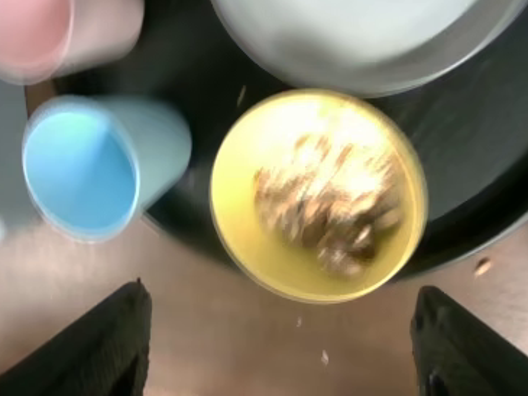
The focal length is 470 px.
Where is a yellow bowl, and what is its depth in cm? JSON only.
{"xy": [279, 265], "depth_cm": 28.9}
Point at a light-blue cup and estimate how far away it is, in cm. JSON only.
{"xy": [106, 146], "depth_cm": 30.3}
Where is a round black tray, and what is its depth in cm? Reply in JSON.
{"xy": [495, 122], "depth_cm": 27.1}
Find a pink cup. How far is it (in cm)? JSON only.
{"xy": [52, 5], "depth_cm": 29.2}
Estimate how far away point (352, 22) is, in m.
0.283
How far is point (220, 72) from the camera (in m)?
0.318
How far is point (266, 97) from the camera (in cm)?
31.1
